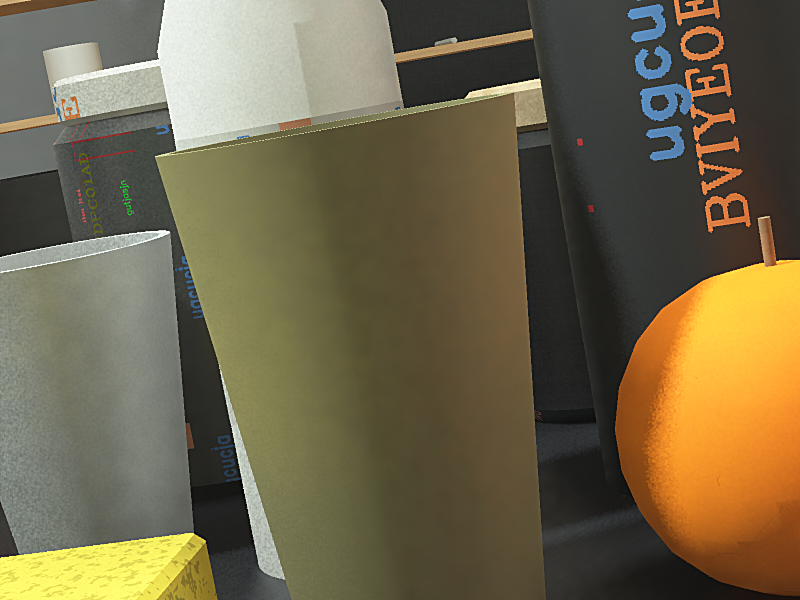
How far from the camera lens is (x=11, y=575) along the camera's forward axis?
0.31 meters

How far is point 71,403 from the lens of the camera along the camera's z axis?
0.41 metres

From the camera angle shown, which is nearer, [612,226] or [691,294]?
[691,294]

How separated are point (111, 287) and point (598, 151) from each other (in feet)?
0.44

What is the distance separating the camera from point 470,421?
0.31 metres

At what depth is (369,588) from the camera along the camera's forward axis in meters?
0.32

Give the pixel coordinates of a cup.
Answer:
(92, 395)

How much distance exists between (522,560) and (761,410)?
2.53 inches

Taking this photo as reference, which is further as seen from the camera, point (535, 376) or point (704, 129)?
point (535, 376)

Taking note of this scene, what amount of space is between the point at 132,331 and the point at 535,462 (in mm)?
135

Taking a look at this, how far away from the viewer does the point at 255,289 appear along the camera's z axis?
30.6 cm

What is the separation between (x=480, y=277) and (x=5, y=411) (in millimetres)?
166

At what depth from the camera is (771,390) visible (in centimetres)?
29.3

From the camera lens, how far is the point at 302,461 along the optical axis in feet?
1.03

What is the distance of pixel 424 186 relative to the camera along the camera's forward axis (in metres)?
0.30

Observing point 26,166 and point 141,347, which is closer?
point 141,347

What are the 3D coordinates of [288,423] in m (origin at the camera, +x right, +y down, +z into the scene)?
(-0.023, 0.025, 0.312)

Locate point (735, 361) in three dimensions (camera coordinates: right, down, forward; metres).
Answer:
(0.065, 0.012, 0.298)
